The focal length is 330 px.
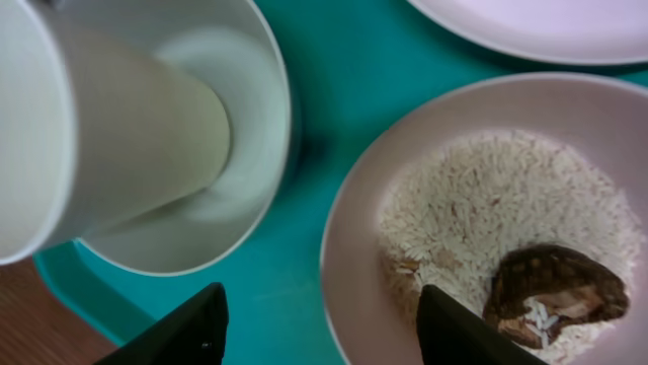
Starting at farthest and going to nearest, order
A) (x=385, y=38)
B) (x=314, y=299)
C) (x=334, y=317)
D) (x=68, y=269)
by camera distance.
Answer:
1. (x=68, y=269)
2. (x=314, y=299)
3. (x=385, y=38)
4. (x=334, y=317)

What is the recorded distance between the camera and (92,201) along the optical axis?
0.297 feet

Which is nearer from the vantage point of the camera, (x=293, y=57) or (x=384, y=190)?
(x=384, y=190)

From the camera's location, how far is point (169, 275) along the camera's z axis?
12.6cm

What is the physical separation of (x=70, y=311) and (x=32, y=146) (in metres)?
0.182

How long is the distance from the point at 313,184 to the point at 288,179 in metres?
0.013

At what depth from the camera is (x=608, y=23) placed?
115 millimetres

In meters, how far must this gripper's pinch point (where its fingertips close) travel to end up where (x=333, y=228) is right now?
0.027

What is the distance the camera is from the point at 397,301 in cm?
13.5

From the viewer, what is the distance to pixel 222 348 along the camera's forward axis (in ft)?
0.305

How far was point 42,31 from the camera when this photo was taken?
0.078 metres

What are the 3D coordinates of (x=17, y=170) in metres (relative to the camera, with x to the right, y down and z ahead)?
(-0.081, -0.003, 0.086)

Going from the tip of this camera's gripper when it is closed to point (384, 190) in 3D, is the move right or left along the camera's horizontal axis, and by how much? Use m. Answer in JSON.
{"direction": "right", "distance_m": 0.025}

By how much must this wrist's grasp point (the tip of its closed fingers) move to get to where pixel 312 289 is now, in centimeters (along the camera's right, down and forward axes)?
(-0.4, 1.9, 6.9)

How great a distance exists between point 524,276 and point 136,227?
0.165 m

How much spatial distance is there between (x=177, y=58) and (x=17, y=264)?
0.188 meters

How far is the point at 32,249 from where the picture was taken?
88 millimetres

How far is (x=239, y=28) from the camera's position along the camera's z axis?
0.142 m

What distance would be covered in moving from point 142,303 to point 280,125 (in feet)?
0.448

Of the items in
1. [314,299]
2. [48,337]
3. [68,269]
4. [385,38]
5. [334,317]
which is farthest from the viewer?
[48,337]

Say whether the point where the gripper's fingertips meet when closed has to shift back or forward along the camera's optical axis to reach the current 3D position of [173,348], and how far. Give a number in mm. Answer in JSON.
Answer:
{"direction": "back", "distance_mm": 32}

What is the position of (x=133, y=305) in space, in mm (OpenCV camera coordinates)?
(-112, 74, 193)

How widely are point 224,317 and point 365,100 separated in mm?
104

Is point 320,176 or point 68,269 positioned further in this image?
point 68,269

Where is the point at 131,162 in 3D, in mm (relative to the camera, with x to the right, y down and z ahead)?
(-58, -6, 99)

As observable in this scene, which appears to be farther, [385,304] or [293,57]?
[293,57]

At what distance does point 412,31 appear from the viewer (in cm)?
14.0
